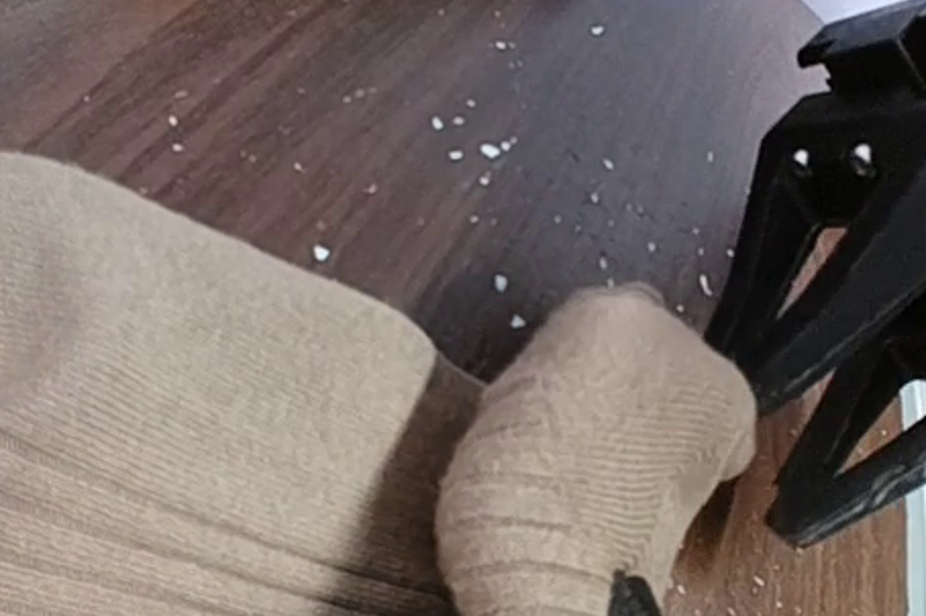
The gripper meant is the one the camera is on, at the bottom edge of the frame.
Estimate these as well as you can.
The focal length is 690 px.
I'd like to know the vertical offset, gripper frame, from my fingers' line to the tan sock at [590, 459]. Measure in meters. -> up: 0.024 m
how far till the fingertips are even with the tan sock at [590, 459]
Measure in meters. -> 0.007 m
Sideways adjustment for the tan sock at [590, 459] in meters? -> right: 0.005 m
